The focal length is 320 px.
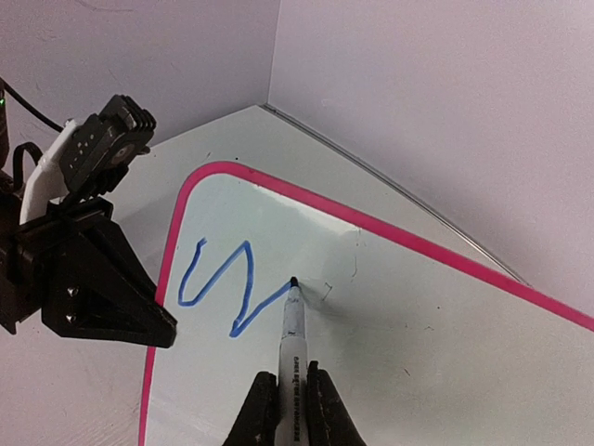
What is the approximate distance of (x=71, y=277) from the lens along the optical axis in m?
0.14

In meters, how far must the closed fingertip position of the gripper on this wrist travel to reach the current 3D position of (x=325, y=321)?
0.05

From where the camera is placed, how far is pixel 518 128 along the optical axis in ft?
1.24

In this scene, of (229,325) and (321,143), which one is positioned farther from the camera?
(321,143)

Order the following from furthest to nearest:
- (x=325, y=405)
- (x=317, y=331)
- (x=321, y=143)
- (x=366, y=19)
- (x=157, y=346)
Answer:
(x=321, y=143), (x=366, y=19), (x=157, y=346), (x=317, y=331), (x=325, y=405)

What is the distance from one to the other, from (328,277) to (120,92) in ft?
1.61

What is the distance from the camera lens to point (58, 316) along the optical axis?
150 millimetres

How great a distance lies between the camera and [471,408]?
126mm

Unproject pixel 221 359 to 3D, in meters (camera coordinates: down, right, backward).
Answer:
(0.074, -0.037, -0.160)

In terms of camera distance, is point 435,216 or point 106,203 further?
point 435,216

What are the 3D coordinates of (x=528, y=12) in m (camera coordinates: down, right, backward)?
(-0.283, 0.320, -0.280)

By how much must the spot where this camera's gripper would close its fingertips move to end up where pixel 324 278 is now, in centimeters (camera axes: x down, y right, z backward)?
(-2.7, 1.3, -4.3)

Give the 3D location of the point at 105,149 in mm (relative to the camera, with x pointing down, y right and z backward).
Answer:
(-34, -86, -129)

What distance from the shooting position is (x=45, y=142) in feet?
1.27

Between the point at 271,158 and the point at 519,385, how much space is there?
0.51 m

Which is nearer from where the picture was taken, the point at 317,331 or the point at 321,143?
the point at 317,331

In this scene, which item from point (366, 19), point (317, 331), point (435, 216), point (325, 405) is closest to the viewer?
point (325, 405)

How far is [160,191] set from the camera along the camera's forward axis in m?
0.47

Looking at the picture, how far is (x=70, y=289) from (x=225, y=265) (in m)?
0.09

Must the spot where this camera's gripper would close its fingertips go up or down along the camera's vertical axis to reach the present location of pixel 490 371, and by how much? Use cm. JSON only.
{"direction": "down", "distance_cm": 2.0}

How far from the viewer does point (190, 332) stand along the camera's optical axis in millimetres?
162

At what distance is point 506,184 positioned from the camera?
16.98 inches

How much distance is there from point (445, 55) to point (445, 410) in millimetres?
475

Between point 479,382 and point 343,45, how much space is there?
0.57m

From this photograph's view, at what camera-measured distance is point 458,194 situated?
505mm

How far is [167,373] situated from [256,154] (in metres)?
0.45

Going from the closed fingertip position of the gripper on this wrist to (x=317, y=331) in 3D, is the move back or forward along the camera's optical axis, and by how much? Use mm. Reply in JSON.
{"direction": "forward", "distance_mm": 48}
